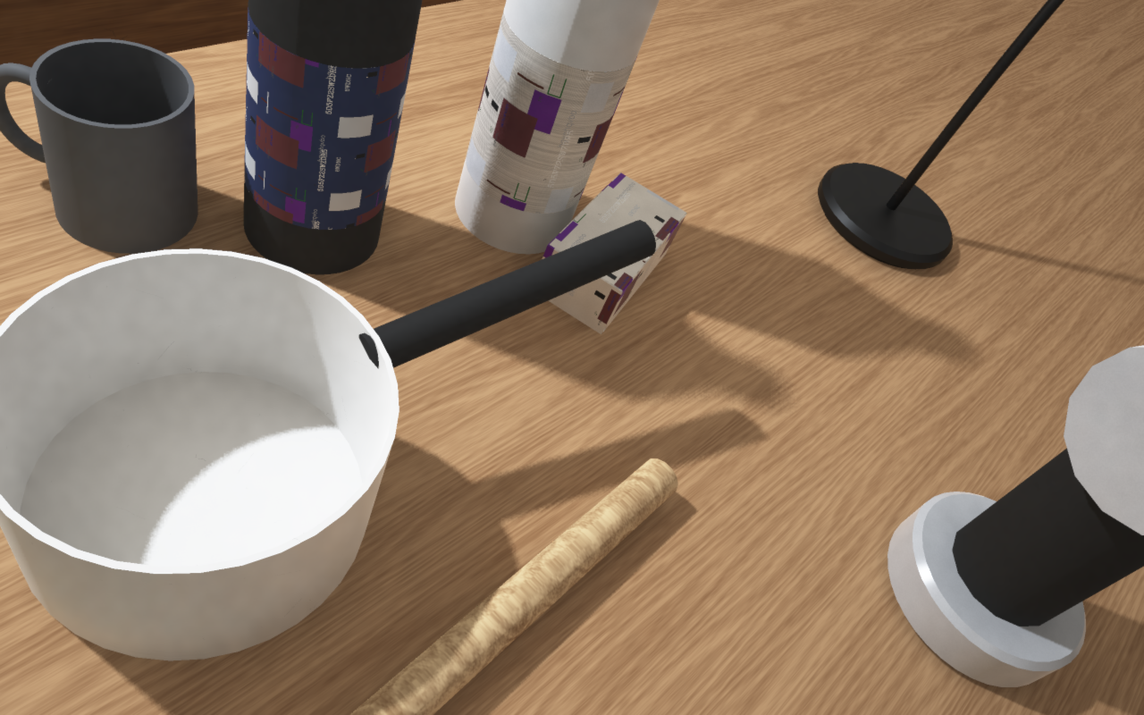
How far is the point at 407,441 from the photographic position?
1.631 ft

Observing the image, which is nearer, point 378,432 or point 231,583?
point 231,583

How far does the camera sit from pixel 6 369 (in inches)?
14.57

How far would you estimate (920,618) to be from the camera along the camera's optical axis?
0.510 m

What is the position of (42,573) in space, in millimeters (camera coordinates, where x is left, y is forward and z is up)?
(210, 341, -86)

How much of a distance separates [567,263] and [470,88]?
343 millimetres

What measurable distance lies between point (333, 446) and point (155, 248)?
0.178 m

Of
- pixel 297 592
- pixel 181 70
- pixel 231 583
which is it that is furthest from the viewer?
pixel 181 70

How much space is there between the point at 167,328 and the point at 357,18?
0.186 m

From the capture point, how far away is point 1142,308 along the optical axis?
845 millimetres

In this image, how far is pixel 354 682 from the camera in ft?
1.329

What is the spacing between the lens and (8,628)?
0.376 m

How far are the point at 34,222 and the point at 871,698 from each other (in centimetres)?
56.2

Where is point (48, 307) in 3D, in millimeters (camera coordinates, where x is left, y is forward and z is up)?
(233, 382, 22)

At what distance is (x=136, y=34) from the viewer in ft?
2.801

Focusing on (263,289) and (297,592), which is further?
(263,289)

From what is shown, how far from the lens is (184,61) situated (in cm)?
65.0
